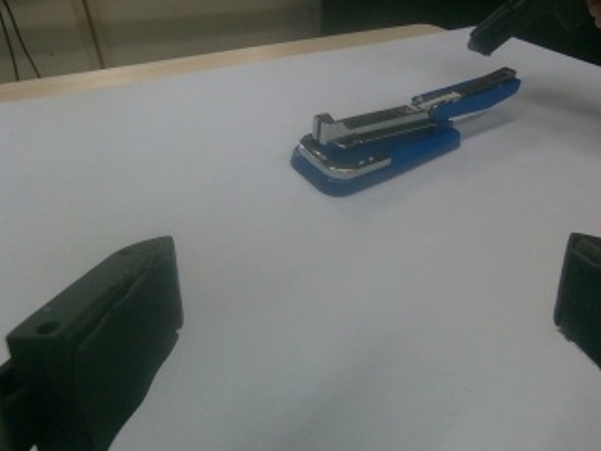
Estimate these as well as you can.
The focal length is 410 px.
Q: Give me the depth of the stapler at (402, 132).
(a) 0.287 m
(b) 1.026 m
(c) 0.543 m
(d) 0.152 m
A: (a)
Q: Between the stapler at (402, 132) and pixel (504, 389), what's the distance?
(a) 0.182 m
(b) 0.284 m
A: (a)
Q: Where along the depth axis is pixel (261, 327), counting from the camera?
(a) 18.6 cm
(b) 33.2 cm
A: (a)
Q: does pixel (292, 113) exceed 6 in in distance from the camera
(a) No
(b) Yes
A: (b)
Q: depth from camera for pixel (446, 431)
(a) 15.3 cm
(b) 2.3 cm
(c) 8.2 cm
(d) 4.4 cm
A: (a)
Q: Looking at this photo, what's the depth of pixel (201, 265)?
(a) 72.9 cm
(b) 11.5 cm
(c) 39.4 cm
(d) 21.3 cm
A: (d)
